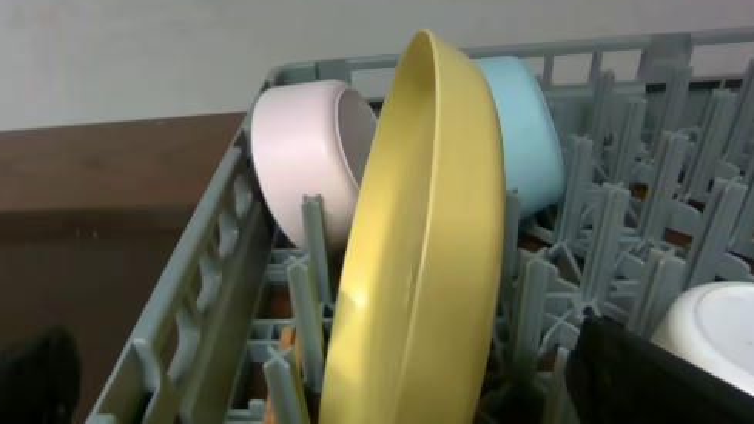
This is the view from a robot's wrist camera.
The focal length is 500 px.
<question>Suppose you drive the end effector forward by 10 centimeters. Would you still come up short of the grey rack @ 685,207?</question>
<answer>yes</answer>
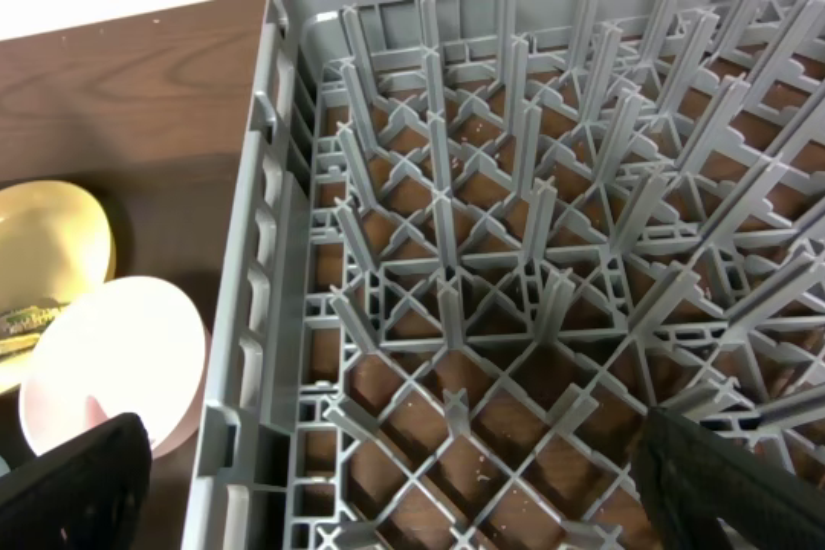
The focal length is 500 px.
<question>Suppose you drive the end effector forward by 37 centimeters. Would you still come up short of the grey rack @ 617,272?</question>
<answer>no</answer>
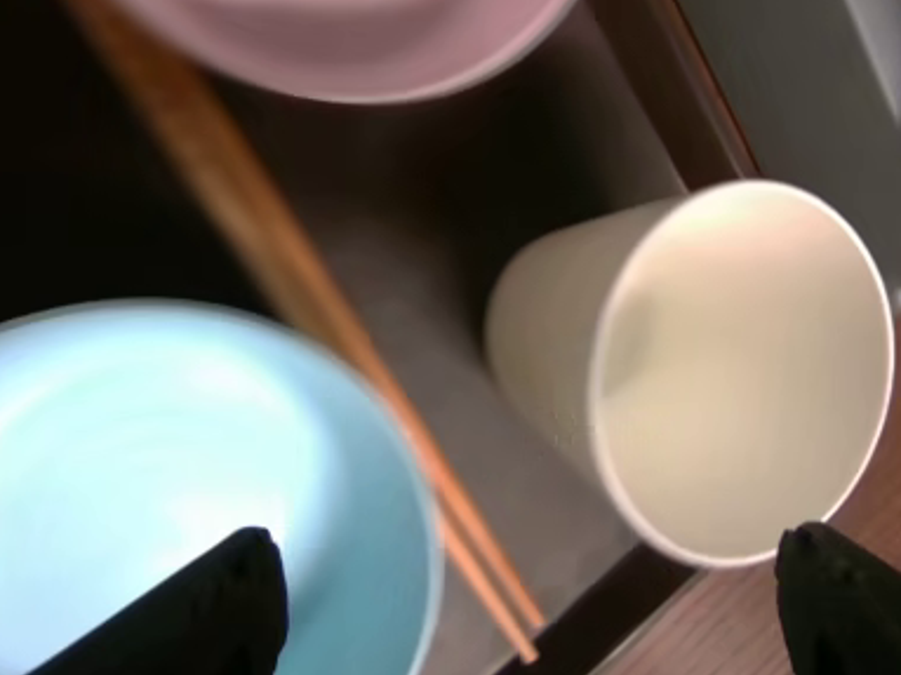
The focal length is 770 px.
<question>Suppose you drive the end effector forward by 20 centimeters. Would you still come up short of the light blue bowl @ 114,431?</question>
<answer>no</answer>
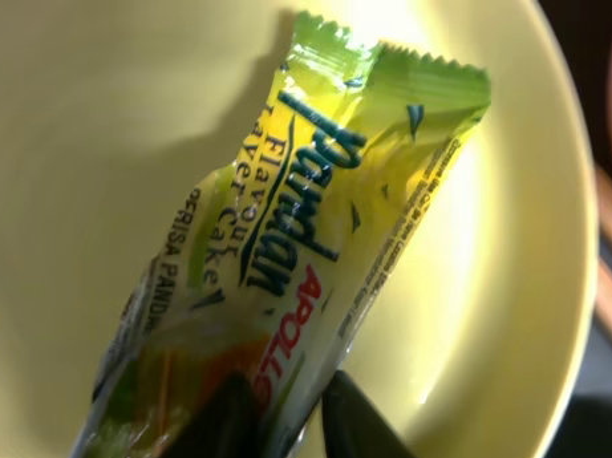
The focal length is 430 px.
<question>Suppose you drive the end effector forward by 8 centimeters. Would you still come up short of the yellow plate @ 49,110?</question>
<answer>no</answer>
